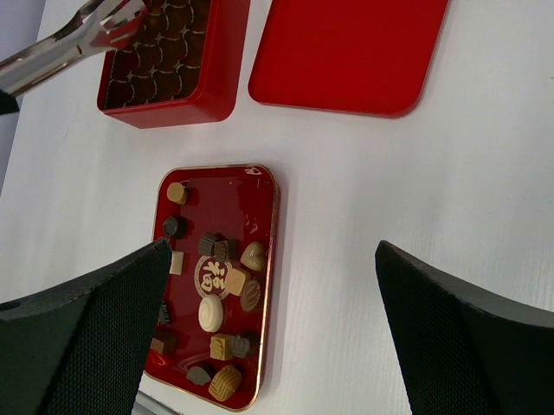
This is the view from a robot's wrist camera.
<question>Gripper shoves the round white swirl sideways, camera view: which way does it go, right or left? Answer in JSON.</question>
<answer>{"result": "left"}</answer>
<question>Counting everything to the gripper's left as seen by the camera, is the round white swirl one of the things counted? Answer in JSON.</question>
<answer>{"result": "yes"}</answer>
